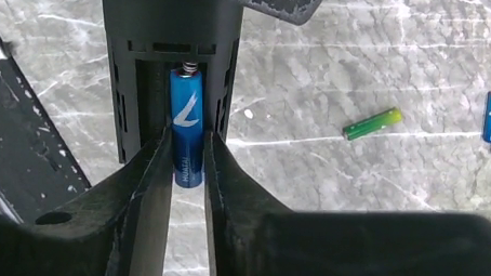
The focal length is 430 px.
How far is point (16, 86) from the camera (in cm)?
29.3
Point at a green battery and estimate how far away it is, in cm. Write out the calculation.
Pixel: (392, 116)
Opposite edges: (344, 135), (401, 113)
Span in pixels = sqrt((401 - 344)^2 + (135 - 113)^2) = 61 px
Physical span ≈ 4.5 cm
Depth = focal length * physical span / span in pixels = 430 * 4.5 / 61 = 31.7 cm
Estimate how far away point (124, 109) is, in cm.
14.2
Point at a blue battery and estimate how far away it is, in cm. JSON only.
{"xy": [185, 80], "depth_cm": 13.1}
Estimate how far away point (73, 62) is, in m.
0.291
